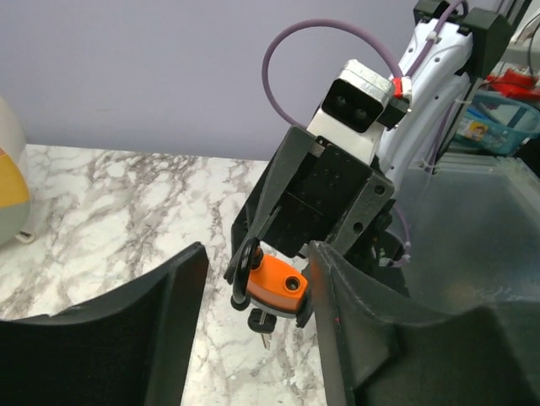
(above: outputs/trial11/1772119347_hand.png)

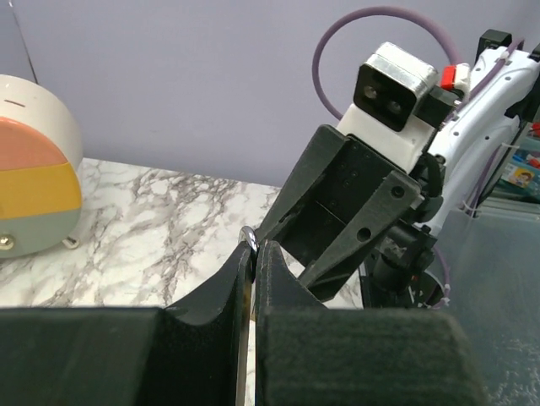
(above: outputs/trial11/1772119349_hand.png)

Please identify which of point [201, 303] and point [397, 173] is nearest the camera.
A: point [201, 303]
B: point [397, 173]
A
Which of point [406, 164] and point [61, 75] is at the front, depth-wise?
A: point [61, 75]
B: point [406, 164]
B
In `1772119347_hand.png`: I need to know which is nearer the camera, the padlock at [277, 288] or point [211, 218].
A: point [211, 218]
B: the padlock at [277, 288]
B
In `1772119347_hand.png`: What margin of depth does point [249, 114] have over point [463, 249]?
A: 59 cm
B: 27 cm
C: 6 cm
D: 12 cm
D
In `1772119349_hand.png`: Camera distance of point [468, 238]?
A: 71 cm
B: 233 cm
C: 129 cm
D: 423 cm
A
